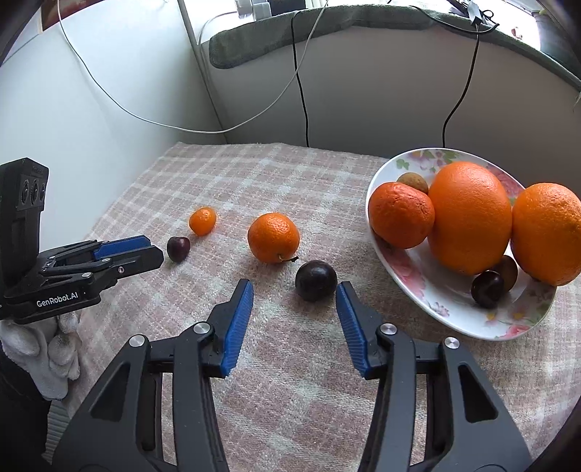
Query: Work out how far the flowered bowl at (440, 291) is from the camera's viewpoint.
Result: Looks like 10.8cm.
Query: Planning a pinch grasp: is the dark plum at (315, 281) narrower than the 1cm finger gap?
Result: no
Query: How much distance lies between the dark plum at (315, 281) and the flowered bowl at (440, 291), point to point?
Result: That's roughly 7.8cm.
